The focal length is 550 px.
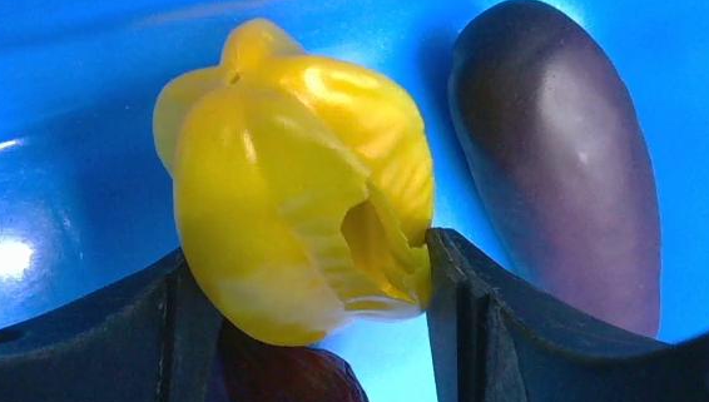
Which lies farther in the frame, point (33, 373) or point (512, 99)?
point (512, 99)

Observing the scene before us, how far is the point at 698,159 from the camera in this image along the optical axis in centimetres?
17.7

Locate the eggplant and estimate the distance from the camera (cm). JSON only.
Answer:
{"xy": [563, 157], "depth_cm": 13.8}

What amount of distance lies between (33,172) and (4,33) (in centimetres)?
3.3

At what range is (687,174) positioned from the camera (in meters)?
0.180

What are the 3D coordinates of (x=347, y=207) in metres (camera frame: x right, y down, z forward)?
(-0.001, 0.001, 0.103)

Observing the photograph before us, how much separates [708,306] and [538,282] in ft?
0.228

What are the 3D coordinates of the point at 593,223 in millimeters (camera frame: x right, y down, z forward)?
(66, 6, 150)

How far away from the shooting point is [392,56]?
0.532 ft

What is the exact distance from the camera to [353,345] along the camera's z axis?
189mm

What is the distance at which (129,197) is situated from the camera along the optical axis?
145mm

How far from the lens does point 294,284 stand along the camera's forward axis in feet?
0.360

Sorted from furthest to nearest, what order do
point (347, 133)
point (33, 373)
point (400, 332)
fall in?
point (400, 332) > point (347, 133) > point (33, 373)

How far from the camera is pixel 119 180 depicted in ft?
0.468

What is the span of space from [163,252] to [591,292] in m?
0.129

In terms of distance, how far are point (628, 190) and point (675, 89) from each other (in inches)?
2.06

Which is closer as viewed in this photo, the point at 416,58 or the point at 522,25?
the point at 522,25

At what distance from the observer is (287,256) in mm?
105
